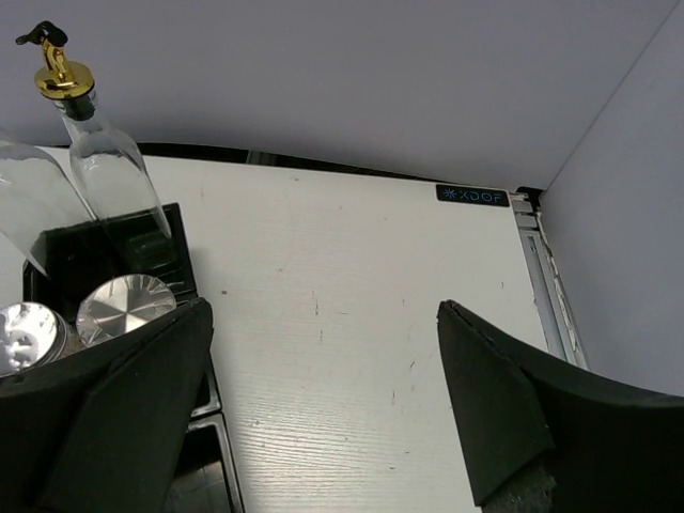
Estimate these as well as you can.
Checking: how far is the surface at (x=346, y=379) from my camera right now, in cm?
The depth is 45.2 cm.
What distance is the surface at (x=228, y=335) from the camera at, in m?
Depth: 0.469 m.
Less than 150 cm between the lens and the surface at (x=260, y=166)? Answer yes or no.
yes
